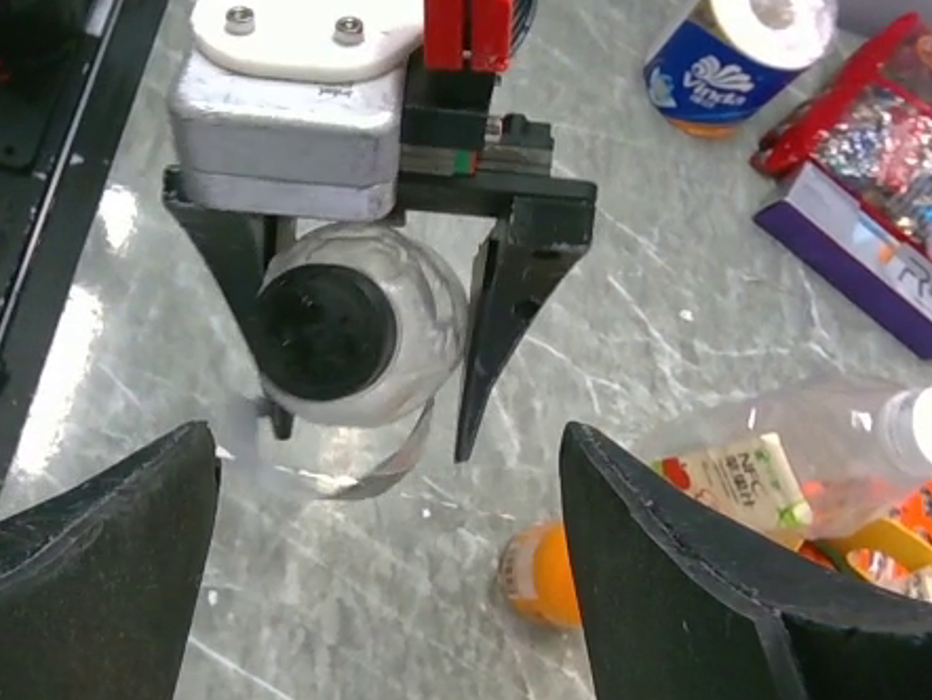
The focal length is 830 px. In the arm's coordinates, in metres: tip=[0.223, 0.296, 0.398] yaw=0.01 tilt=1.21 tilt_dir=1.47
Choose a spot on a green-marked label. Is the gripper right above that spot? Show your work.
Green-marked label: pixel (745, 485)
Where the gripper would land: (243, 562)
Gap right in the image ≈ 0.262 m
Gap up in the image ≈ 0.037 m
Image right, in the arm's axes = (cos(yaw), sin(yaw)) = (cos(0.01), sin(0.01)) = (1.000, 0.010)
Image up, in the arm's axes = (-sin(yaw), cos(yaw)) = (-0.010, 1.000)
Move = gap right × image right + gap up × image up = 0.262 × (1.000, 0.010) + 0.037 × (-0.010, 1.000) = (0.262, 0.040) m
Target = tip + move = (0.223, 0.296) + (0.262, 0.040) = (0.485, 0.336) m
Length of the move = √(0.262² + 0.040²) = 0.265 m
Lined up (within 0.02 m)? 0.265 ≥ 0.02, so no
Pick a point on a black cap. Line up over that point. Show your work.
Black cap: pixel (338, 321)
Where the gripper would land: (243, 562)
Gap right in the image ≈ -0.007 m (as if seen from straight overhead; perspective puts the point's pixel right of the landing spot)
Gap up in the image ≈ 0.028 m
Image right, in the arm's axes = (cos(yaw), sin(yaw)) = (cos(0.01), sin(0.01)) = (1.000, 0.010)
Image up, in the arm's axes = (-sin(yaw), cos(yaw)) = (-0.010, 1.000)
Move = gap right × image right + gap up × image up = -0.007 × (1.000, 0.010) + 0.028 × (-0.010, 1.000) = (-0.007, 0.028) m
Target = tip + move = (0.223, 0.296) + (-0.007, 0.028) = (0.216, 0.324) m
Length of the move = √((-0.007)² + 0.028²) = 0.029 m
Lined up before the move (within 0.02 m)? 0.029 ≥ 0.02, so no
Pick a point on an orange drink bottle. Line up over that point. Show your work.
Orange drink bottle: pixel (540, 570)
Where the gripper would land: (243, 562)
Gap right in the image ≈ 0.165 m
Gap up in the image ≈ -0.006 m
Image right, in the arm's axes = (cos(yaw), sin(yaw)) = (cos(0.01), sin(0.01)) = (1.000, 0.010)
Image up, in the arm's axes = (-sin(yaw), cos(yaw)) = (-0.010, 1.000)
Move = gap right × image right + gap up × image up = 0.165 × (1.000, 0.010) + (-0.006) × (-0.010, 1.000) = (0.165, -0.004) m
Target = tip + move = (0.223, 0.296) + (0.165, -0.004) = (0.388, 0.292) m
Length of the move = √(0.165² + (-0.004)²) = 0.165 m
Lined up before the move (within 0.02 m)? 0.165 ≥ 0.02, so no
